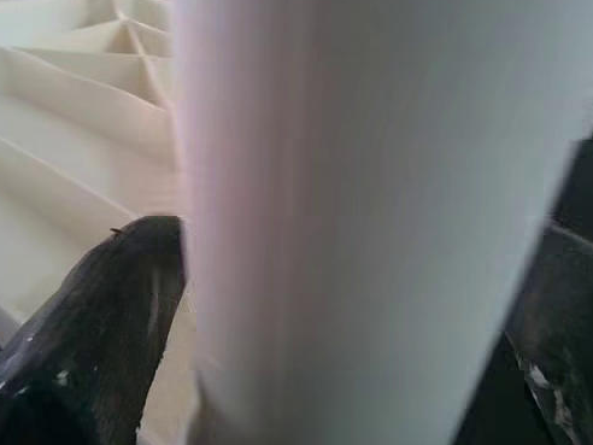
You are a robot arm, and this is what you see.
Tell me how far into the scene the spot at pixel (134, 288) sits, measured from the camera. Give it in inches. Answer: about 2.8 in
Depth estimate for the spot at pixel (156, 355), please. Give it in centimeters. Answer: about 7.5 cm
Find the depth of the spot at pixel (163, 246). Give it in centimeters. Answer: about 7.7 cm
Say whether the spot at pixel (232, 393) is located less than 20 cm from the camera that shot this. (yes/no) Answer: yes
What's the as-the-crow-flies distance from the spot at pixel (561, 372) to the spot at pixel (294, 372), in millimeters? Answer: about 41 mm
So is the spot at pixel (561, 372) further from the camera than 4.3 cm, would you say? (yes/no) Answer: yes
